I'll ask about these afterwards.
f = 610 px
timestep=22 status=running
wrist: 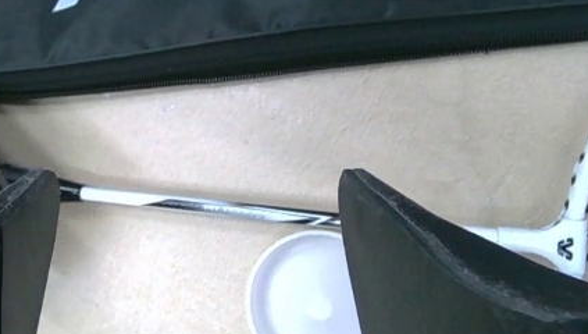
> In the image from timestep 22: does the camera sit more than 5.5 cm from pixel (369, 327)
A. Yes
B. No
A
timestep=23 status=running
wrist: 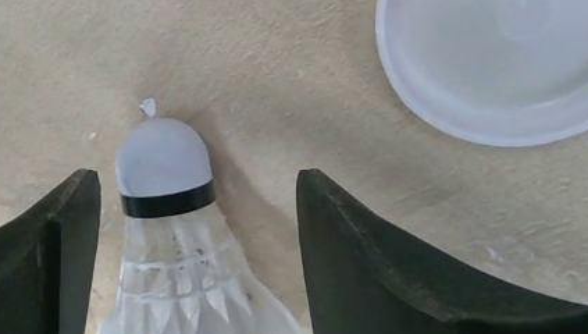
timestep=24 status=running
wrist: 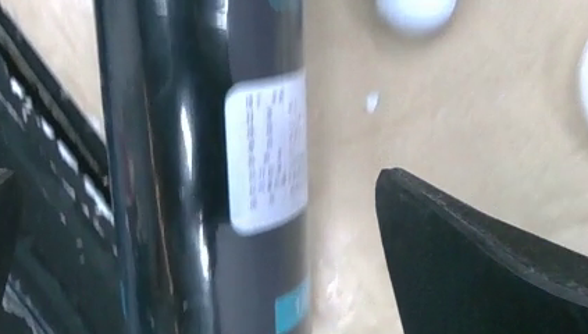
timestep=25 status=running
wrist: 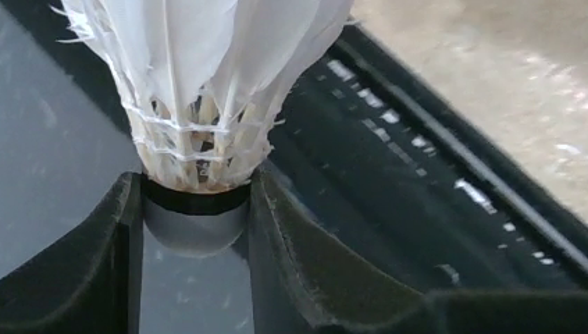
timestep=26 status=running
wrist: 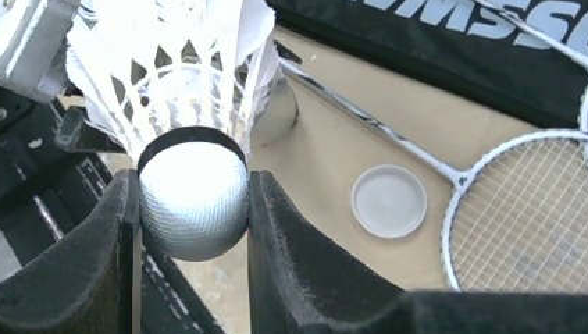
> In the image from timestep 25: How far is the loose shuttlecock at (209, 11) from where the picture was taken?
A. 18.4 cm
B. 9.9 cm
B
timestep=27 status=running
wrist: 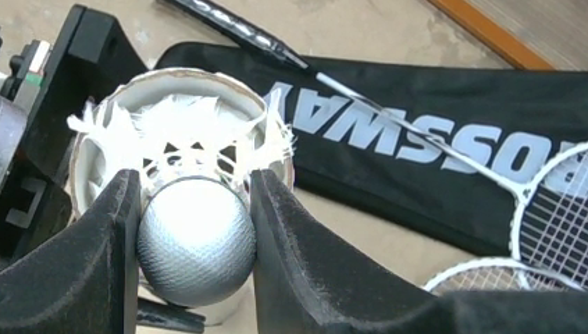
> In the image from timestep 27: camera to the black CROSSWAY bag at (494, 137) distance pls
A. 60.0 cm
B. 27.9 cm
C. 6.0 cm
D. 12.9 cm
A
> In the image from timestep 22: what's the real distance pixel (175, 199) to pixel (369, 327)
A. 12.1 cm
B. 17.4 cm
B
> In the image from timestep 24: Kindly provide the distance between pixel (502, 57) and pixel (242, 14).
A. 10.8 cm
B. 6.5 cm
A
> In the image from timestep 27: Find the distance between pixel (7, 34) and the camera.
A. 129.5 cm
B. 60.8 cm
B
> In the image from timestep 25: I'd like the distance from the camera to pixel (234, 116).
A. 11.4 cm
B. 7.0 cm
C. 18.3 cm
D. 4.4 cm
A
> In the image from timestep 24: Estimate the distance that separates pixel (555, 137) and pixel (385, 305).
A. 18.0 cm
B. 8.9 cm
B
